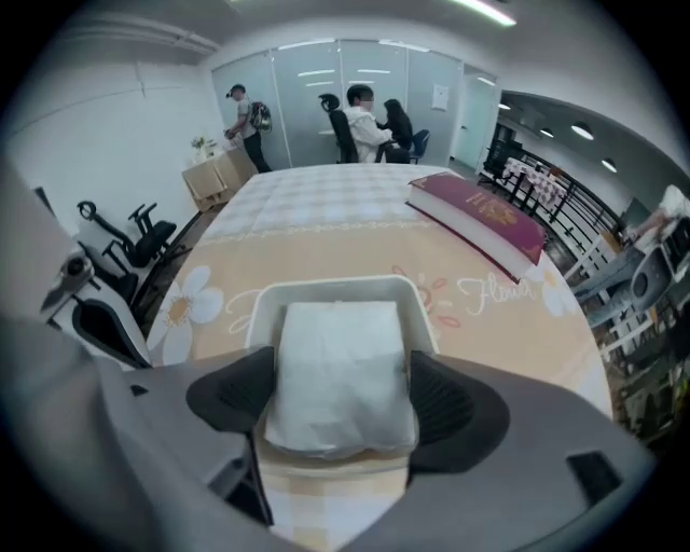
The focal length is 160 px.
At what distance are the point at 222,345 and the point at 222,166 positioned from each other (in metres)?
2.764

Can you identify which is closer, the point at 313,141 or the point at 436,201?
the point at 436,201

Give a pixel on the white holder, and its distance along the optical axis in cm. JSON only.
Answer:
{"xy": [334, 286], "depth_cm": 12.8}

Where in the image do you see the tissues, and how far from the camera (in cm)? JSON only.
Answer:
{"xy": [339, 367], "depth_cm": 8.8}

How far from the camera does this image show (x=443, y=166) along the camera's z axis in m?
2.791

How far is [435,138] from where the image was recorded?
2379mm

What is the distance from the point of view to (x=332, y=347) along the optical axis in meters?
0.096

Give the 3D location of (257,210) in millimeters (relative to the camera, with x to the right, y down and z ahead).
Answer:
(-204, -148, 341)

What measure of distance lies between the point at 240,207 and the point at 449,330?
19.55 inches

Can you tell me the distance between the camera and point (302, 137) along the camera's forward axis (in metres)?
2.319

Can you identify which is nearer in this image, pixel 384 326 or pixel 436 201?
pixel 384 326

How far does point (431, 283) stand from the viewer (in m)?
0.200

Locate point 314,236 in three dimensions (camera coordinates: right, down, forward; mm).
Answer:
(-50, -62, 267)

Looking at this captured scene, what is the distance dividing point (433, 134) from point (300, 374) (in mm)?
3954

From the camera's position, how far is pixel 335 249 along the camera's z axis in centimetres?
24.6

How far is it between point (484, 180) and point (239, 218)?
4.328 m

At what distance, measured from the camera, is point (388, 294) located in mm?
131

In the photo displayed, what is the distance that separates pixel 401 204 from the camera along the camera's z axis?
0.330 meters
